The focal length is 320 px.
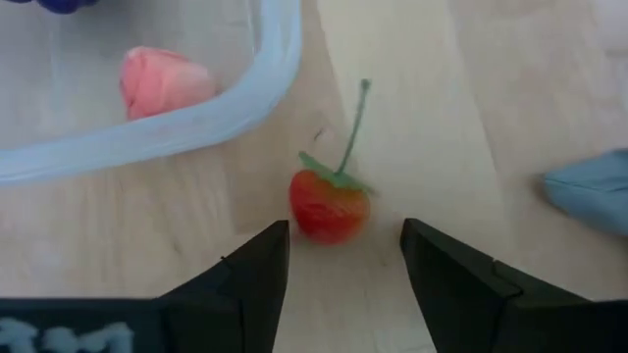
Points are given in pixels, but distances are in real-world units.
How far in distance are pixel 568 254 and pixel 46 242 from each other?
0.599ft

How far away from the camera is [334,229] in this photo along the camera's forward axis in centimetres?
10.2

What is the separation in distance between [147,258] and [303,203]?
0.199 ft

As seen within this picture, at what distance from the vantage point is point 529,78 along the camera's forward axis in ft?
0.356

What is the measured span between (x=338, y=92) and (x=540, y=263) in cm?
8.8

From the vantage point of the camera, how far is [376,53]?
0.113 metres

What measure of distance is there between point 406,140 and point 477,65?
36mm

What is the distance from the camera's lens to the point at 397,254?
10.7 centimetres

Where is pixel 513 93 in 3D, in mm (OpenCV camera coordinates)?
(68, -29, 109)

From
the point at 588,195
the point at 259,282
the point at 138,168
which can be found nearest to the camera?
the point at 259,282

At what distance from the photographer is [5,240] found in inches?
4.65

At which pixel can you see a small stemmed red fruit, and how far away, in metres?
(329, 204), 0.101 metres

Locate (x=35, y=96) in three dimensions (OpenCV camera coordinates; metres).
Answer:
(-0.108, -0.031, 0.122)

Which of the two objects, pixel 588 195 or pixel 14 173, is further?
pixel 14 173

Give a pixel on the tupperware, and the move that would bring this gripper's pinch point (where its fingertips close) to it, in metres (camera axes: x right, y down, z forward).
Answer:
(280, 69), offset (-0.023, -0.057, 0.004)

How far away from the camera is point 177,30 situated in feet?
0.391

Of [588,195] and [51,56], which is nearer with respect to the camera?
[588,195]

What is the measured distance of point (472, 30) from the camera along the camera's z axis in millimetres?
112

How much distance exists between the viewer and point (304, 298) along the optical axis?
10.8 centimetres
